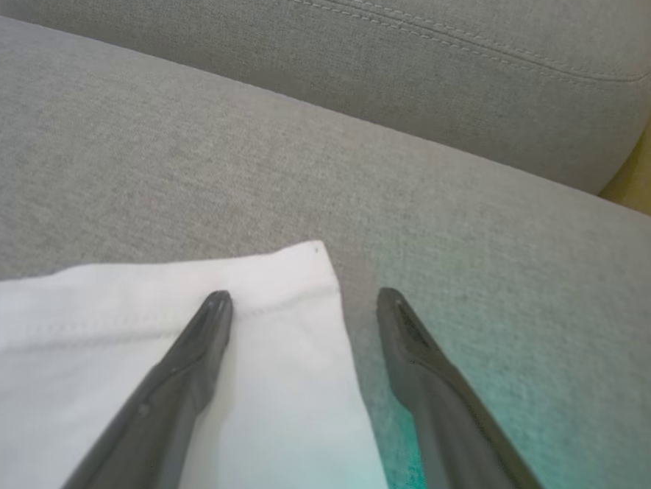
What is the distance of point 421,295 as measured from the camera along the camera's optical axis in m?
0.111

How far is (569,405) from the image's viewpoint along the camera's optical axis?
0.096 meters

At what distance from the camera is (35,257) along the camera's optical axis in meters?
0.095

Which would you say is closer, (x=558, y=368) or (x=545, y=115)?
(x=558, y=368)

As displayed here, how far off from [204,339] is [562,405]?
0.309 feet

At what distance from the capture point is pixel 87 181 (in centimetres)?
11.4

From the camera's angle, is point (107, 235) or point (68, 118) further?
point (68, 118)

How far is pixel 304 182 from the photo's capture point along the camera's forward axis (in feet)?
0.439

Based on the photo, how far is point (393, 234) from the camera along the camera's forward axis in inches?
4.90

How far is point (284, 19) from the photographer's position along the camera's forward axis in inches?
10.05

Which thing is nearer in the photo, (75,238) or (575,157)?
(75,238)

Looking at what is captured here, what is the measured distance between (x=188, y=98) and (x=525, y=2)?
0.745 ft

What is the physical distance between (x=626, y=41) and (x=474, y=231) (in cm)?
23.0

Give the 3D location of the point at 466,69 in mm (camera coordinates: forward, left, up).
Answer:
(254, -93, 115)

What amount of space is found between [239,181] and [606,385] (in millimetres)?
128

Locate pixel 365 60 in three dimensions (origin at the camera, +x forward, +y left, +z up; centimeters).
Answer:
(26.0, -2.7, 12.5)

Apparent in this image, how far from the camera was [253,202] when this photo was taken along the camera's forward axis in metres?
0.124

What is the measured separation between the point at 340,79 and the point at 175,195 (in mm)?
189

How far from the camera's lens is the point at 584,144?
0.273 meters

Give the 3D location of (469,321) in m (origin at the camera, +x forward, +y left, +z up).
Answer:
(0.107, -0.042, -0.022)

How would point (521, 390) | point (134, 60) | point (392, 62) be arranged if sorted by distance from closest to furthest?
point (521, 390) < point (134, 60) < point (392, 62)

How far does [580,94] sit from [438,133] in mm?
91

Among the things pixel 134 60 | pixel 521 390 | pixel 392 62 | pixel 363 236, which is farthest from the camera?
pixel 392 62
